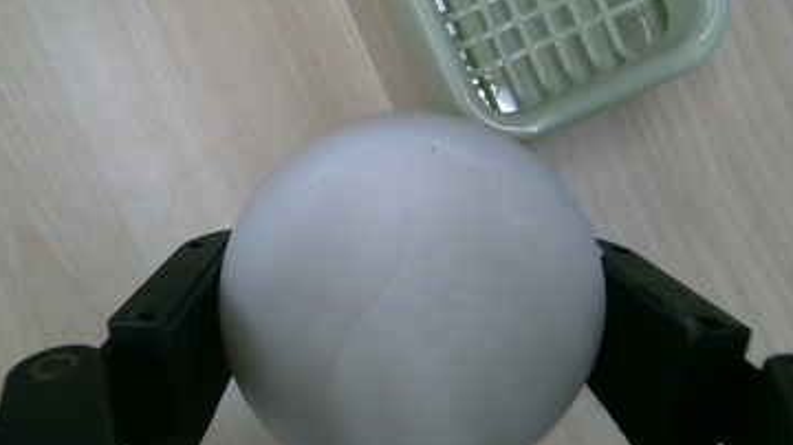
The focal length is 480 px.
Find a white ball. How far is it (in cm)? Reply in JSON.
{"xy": [413, 287], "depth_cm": 7.0}
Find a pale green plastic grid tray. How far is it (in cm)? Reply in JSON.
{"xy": [538, 38], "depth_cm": 16.2}
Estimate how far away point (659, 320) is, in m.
0.070
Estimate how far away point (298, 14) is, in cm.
17.1
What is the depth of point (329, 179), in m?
0.071
